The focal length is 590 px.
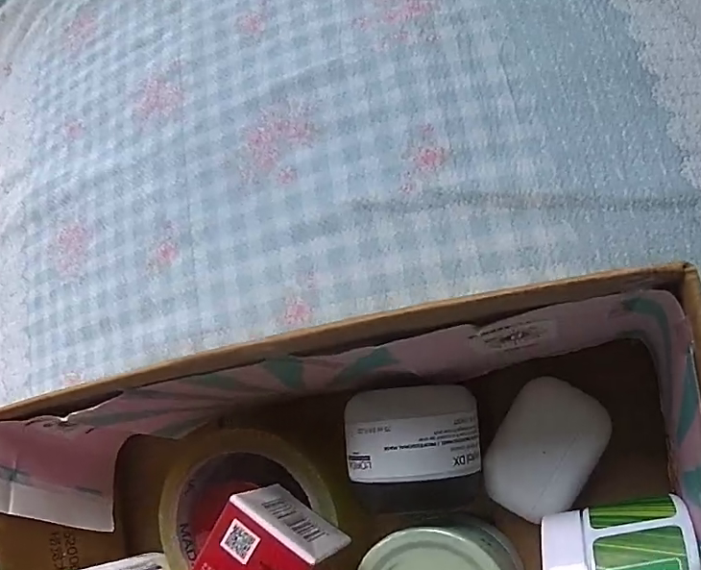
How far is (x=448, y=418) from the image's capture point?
0.725 feet

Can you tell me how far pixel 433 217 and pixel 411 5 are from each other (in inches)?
5.28

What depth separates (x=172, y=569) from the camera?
25.3cm

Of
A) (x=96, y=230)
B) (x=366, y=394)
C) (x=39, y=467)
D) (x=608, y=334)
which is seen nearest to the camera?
(x=608, y=334)

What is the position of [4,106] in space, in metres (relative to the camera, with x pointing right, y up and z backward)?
(-0.323, 0.186, -0.472)

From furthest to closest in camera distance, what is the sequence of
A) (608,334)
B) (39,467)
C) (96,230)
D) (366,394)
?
(96,230), (39,467), (366,394), (608,334)

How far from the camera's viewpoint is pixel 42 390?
370mm

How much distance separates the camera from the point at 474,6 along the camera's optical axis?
29.6 cm

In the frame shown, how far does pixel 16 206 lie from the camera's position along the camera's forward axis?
1.390 ft

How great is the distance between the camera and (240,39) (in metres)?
0.356

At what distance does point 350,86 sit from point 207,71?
4.21 inches

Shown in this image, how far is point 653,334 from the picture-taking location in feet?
0.649

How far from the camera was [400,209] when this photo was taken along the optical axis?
285 millimetres

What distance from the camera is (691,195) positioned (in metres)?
0.232

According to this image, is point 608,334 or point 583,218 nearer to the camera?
point 608,334

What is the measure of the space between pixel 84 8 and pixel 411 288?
1.332 feet

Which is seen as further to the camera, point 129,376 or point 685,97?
point 685,97

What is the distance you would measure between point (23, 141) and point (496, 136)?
1.278ft

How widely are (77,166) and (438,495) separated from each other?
0.344 m

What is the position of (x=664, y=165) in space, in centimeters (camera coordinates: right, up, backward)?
(14.0, 6.1, -24.0)

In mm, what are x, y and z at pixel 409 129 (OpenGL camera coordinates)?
(29, 80, -292)

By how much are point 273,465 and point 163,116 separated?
0.244m

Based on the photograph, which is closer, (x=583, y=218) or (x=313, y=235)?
(x=583, y=218)
